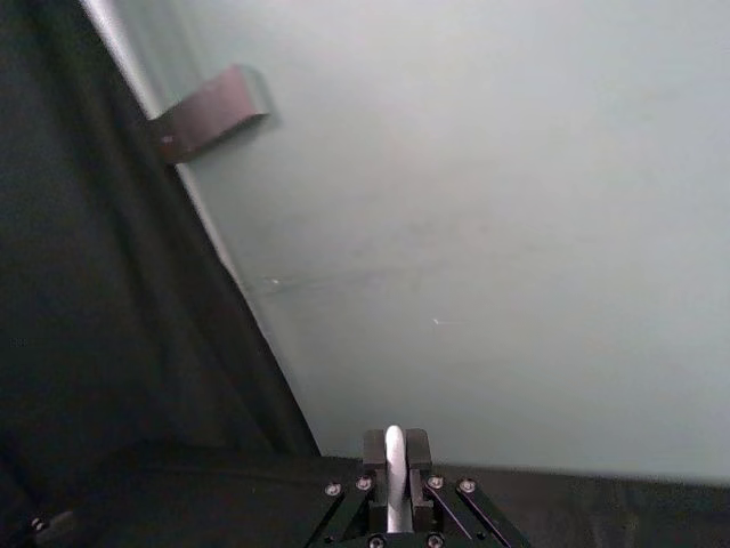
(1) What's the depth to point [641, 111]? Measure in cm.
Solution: Approximately 53 cm.
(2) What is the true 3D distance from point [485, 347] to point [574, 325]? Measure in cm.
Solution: Approximately 15 cm.
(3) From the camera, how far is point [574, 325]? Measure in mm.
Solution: Approximately 673 mm.
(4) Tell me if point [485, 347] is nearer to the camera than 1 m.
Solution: Yep.
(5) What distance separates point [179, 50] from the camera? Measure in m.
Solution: Approximately 0.81 m.
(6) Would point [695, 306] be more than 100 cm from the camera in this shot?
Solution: Nope.
